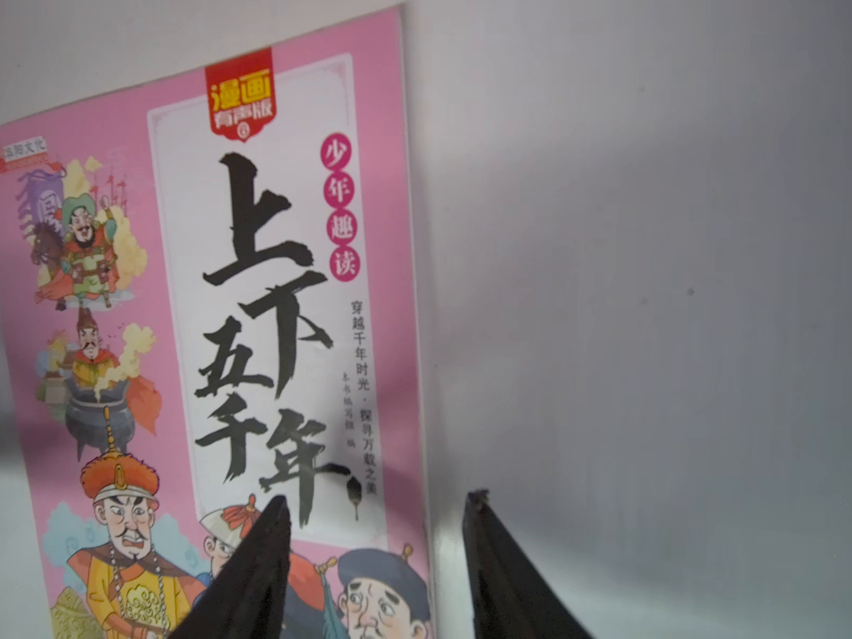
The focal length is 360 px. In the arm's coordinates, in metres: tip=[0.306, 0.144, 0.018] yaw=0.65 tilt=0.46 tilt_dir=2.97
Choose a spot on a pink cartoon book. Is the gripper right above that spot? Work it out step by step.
Pink cartoon book: pixel (198, 205)
Spot straight below the gripper: (388, 488)
Error right in the picture ≈ -0.065 m
Error up in the picture ≈ 0.078 m
Picture right, in the arm's axes = (cos(yaw), sin(yaw)) = (cos(0.65), sin(0.65)) = (0.796, 0.605)
Picture up, in the arm's axes = (-sin(yaw), cos(yaw)) = (-0.605, 0.796)
Move = error right × picture right + error up × picture up = -0.065 × (0.796, 0.605) + 0.078 × (-0.605, 0.796) = (-0.099, 0.023) m
Goal = tip + move = (0.306, 0.144) + (-0.099, 0.023) = (0.207, 0.167) m
Distance to move = √((-0.099)² + 0.023²) = 0.102 m
Lined up (within 0.02 m)? 0.102 ≥ 0.02, so no
